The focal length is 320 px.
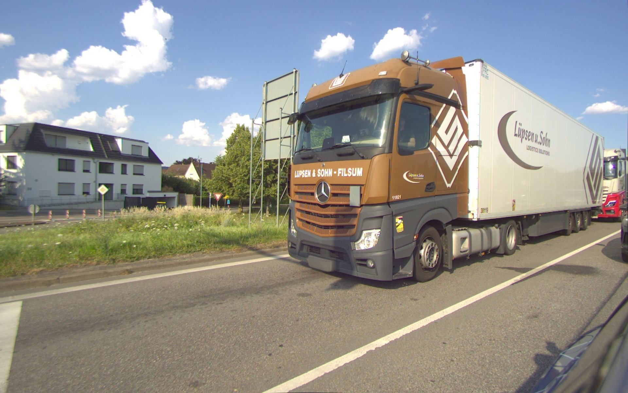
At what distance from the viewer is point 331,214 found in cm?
532

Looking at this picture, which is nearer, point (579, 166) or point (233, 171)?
point (579, 166)

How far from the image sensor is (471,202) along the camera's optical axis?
6487mm

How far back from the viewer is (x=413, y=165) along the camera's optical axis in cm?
500

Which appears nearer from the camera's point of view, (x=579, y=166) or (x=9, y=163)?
(x=579, y=166)

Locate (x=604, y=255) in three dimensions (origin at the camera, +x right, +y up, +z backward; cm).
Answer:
(679, -138, -748)

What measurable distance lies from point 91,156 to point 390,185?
50.1 m

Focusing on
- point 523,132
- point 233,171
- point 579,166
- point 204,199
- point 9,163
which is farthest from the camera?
point 204,199

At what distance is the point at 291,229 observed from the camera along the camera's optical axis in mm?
6313

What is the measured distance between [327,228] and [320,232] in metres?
0.18

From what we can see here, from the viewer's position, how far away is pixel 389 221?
15.3ft

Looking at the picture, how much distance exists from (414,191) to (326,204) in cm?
160

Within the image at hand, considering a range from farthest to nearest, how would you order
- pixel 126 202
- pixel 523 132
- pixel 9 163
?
pixel 126 202 > pixel 9 163 > pixel 523 132

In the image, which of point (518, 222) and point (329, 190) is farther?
point (518, 222)

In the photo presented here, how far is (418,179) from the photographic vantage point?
5.07 meters

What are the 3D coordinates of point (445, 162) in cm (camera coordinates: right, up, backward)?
(233, 49, -558)

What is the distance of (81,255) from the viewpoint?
6.25 meters

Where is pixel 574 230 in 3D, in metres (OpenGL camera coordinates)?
(9.33, -1.27, -11.46)

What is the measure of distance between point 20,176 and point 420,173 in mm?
47602

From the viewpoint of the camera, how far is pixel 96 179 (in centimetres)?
4487

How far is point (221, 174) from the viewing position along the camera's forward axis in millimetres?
32457

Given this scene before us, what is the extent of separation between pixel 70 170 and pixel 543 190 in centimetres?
4970

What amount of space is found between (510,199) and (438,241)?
9.84 ft
